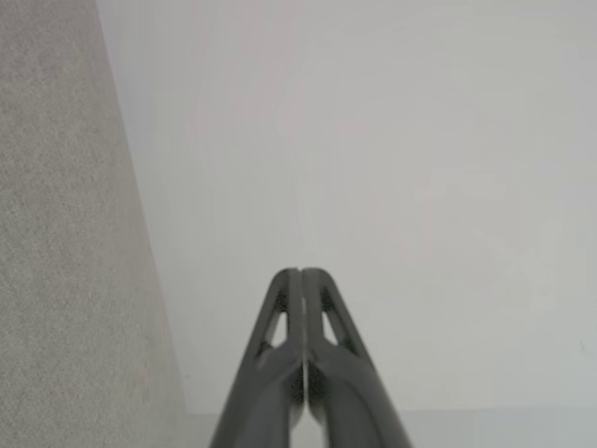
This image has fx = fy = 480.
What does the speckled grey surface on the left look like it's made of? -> Possibly carpet or stone
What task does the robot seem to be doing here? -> No clear task is visible
Along the viewing direction, how far away is the spot at (x=512, y=166)? No need to be exact. -> 596 millimetres
What's the camera depth reading for point (x=524, y=117)? No need to be exact. -> 562 millimetres
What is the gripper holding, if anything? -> Nothing
